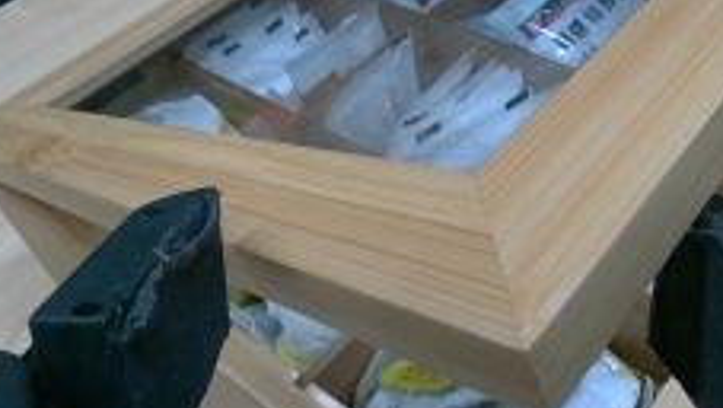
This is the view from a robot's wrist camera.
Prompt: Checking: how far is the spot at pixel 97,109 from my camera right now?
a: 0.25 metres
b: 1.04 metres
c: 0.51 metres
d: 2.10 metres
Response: a

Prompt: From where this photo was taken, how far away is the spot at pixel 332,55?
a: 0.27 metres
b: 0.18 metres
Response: a

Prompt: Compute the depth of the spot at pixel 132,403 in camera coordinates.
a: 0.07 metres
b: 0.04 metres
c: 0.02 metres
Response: a

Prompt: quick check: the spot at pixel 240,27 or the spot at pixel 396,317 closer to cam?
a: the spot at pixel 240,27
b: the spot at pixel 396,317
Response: b

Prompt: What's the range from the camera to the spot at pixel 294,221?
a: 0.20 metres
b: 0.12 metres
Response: b

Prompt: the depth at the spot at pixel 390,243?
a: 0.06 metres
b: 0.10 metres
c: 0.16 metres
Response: b

